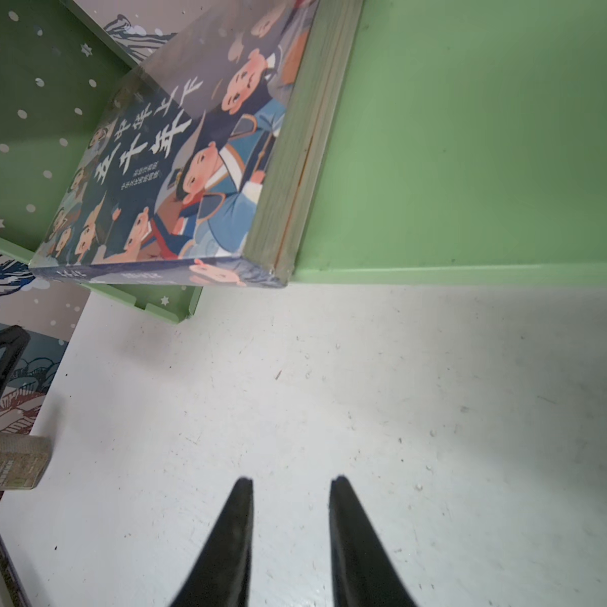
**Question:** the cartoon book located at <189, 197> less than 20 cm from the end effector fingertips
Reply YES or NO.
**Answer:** YES

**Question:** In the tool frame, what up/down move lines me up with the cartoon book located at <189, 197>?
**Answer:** up by 5.8 cm

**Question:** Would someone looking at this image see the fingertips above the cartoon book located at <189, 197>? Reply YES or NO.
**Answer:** NO

